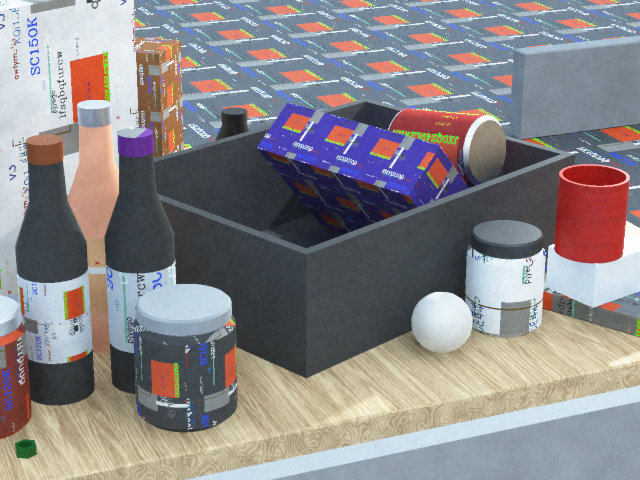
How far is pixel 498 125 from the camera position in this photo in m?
1.54

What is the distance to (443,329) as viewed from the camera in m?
1.36

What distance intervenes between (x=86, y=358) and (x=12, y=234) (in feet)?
0.71

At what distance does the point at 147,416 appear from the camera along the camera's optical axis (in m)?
1.25

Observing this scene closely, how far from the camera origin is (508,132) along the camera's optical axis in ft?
13.41

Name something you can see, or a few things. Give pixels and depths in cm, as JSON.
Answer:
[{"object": "bottle", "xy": [54, 282], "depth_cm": 124.6}]

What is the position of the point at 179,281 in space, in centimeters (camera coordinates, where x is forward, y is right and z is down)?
(143.4, -13.5, 4.0)

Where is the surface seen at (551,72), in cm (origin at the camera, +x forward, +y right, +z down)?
(398.5, 62.0, -44.8)

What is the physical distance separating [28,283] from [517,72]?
2.88m

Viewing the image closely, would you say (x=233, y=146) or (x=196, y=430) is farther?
(x=233, y=146)

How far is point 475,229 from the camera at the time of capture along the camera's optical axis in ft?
4.66

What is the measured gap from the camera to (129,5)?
4.878 feet

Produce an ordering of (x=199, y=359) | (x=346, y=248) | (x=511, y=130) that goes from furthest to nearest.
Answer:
(x=511, y=130), (x=346, y=248), (x=199, y=359)

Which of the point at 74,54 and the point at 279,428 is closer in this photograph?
the point at 279,428

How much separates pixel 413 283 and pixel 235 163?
29.5cm

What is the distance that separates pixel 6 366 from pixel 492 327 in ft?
1.53

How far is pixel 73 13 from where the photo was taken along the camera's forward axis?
1437 millimetres

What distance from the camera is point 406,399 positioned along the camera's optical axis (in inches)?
51.22
